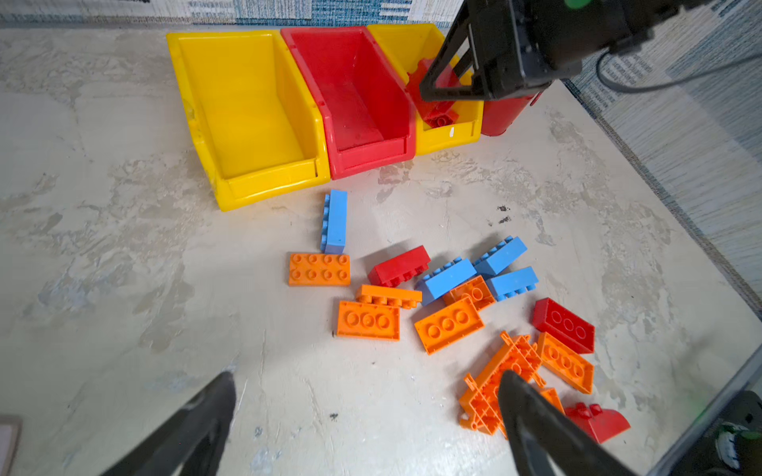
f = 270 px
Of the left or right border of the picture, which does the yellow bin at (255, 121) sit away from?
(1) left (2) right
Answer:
2
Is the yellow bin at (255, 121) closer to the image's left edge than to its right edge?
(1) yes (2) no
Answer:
1
